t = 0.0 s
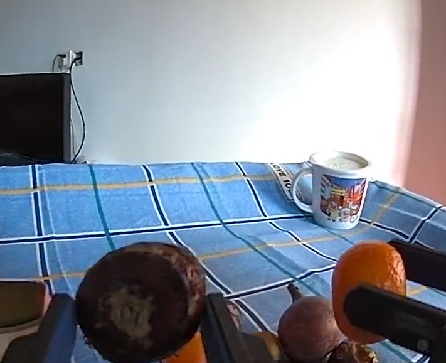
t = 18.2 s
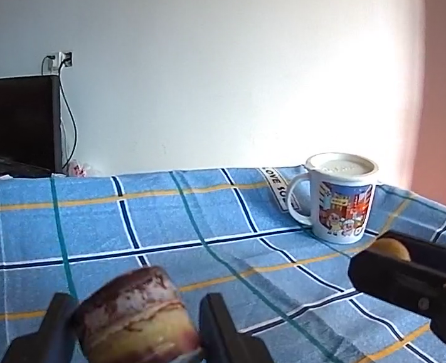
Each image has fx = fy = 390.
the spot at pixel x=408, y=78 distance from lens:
1.053 meters
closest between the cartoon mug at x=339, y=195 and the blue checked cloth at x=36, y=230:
the blue checked cloth
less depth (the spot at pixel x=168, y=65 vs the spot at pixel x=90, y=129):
the spot at pixel x=168, y=65
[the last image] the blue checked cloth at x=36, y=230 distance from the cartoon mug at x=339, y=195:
0.354 meters
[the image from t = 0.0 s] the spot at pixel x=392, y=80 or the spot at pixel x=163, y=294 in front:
the spot at pixel x=163, y=294
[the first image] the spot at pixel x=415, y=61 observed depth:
1.102 meters
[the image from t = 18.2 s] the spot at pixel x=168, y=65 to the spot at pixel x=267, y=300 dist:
1.236 meters
